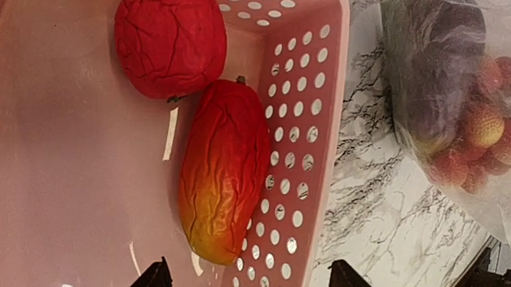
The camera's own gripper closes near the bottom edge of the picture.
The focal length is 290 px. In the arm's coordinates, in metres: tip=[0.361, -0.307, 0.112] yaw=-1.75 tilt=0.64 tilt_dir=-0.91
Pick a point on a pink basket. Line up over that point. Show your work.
Pink basket: at (73, 156)
Spot straight below the gripper: (194, 224)
Offset right in the picture ≈ -0.068 m
Offset up in the picture ≈ 0.038 m
Picture right, in the arm's axes = (cos(yaw), sin(yaw)) = (cos(-1.75), sin(-1.75)) = (-0.178, -0.984)
Picture up, in the arm's axes = (-sin(yaw), cos(yaw)) = (0.984, -0.178)
Move = offset right × picture right + offset up × picture up = -0.068 × (-0.178, -0.984) + 0.038 × (0.984, -0.178) = (0.049, 0.060) m
Target = tip + move = (0.361, -0.307) + (0.049, 0.060) = (0.410, -0.247) m
Length of the move = √(0.049² + 0.060²) = 0.077 m
Lined up before moving (within 0.02 m)? 0.077 ≥ 0.02, so no
